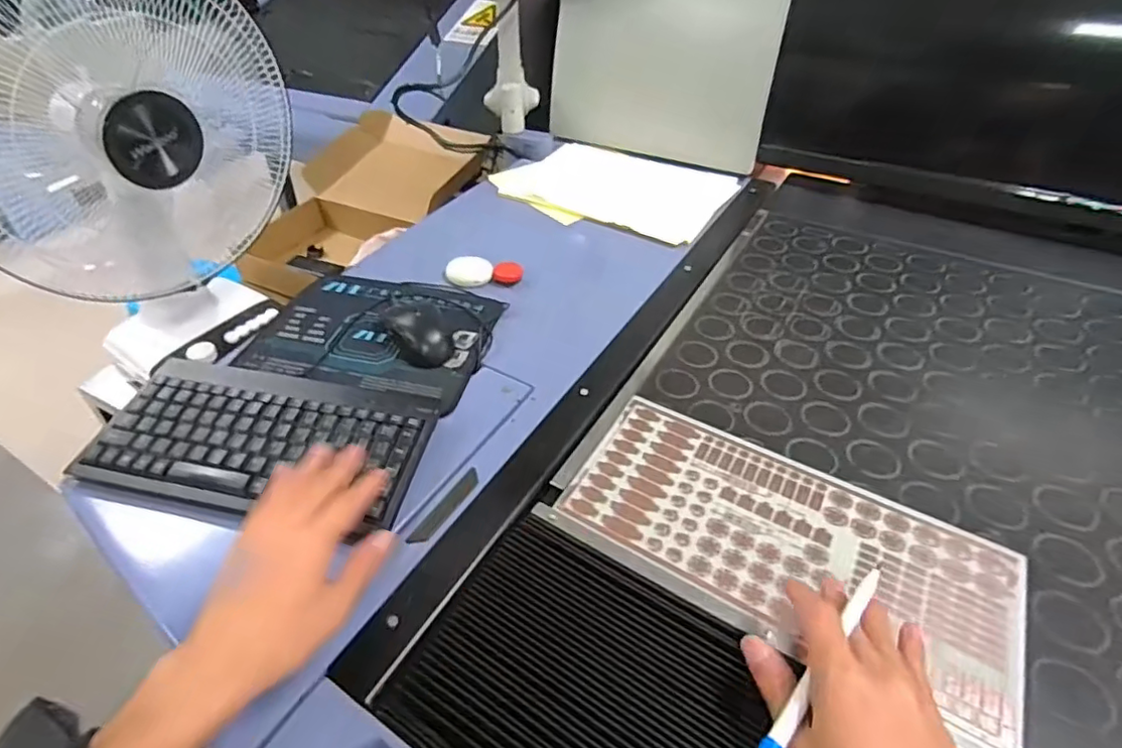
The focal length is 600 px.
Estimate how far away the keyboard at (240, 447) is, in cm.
53.8
